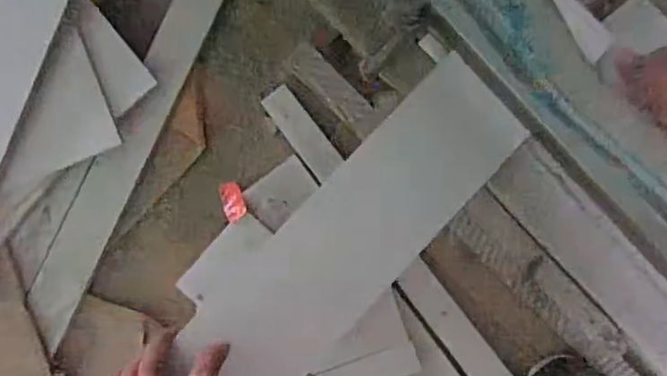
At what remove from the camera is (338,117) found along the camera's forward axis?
56.0cm

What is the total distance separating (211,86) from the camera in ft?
1.926

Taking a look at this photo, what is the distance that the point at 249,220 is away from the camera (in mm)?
558

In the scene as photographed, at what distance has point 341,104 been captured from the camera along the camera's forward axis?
0.557 m

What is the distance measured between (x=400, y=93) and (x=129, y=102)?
260 mm

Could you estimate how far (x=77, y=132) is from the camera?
22.15 inches

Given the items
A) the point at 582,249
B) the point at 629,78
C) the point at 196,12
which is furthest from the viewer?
the point at 196,12

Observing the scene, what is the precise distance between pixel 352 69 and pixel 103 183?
273 mm

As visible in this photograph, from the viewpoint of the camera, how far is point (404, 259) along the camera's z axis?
553 mm

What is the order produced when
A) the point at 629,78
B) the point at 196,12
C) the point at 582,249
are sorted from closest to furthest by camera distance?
the point at 629,78 < the point at 582,249 < the point at 196,12

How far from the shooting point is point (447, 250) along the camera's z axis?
0.554 m

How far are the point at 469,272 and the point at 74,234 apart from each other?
398 mm

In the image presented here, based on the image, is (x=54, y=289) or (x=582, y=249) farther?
(x=54, y=289)

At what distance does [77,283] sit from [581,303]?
0.500 meters

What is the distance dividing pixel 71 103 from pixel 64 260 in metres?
0.159

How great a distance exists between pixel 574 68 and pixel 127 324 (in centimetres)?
48.8

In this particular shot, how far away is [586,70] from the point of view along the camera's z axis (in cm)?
33.0

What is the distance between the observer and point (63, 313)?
0.593 metres

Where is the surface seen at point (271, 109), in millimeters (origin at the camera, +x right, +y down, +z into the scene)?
(-60, -76, 572)

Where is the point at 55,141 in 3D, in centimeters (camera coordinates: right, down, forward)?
(-26.2, -4.4, 56.5)

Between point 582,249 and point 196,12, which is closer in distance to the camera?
point 582,249

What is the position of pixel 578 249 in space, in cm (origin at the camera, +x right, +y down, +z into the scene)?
(22.8, 5.7, 51.3)

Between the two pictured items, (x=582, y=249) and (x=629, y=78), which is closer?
(x=629, y=78)
